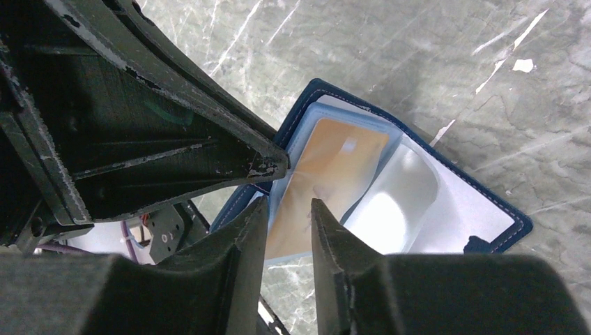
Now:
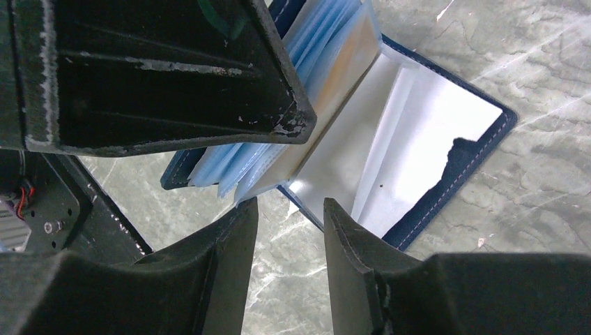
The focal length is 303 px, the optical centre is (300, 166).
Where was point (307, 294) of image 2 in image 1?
hidden
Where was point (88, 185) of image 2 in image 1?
[188, 206]
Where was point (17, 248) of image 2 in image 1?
[145, 245]
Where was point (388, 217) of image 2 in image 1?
hidden
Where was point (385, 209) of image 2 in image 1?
hidden
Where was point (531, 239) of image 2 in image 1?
hidden
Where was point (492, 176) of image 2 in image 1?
[530, 247]
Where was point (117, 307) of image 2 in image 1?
on the gripper
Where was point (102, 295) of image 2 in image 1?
on the gripper
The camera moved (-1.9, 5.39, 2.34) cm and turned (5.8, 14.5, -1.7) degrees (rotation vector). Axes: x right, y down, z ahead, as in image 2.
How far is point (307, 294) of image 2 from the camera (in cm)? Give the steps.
In image 1: hidden, so can't triangulate
Depth by eye ≈ 18.2 cm
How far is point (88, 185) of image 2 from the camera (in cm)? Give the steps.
In image 1: (188, 206)
Lens distortion: small
Corrected for the turn = (188, 206) rotated by (-5.8, -14.5, 1.7) degrees = (84, 241)
Disparity in y = 241 − 185 = 56 px
Pixels from centre = 241 − 166 = 75 px
Depth = (focal length × move down − pixels from centre × move ahead) / disparity = (303 × 5.39 − 75 × 2.34) / 56 = (1633.17 − 175.5) / 56 = 1457.67 / 56 = 26.0 cm
